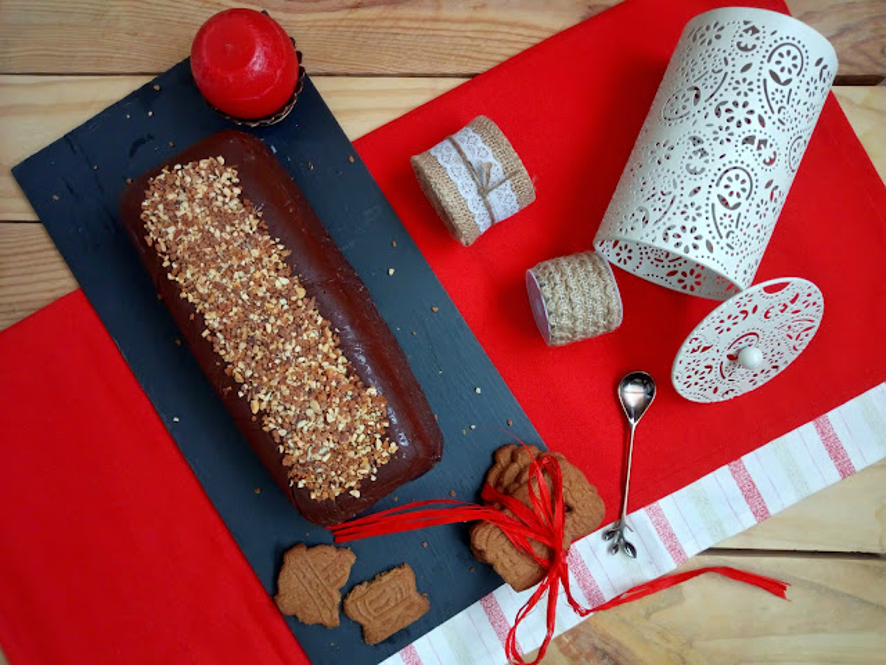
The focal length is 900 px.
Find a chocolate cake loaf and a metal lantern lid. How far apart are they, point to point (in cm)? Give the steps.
Chocolate cake loaf: pixel (281, 326), depth ~ 51.4 cm
Metal lantern lid: pixel (748, 340), depth ~ 53.1 cm
Gap in the image plane ~ 27.2 cm
Depth gap = 53.1 - 51.4 = 1.7 cm
Total distance = sqrt(gap in the image plane**2 + depth gap**2) = sqrt(27.2**2 + 1.7**2) = 27.3 cm
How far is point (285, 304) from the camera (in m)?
0.515
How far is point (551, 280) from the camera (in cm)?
53.9
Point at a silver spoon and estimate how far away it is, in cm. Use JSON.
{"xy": [634, 412], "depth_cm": 57.9}
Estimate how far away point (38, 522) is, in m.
0.577
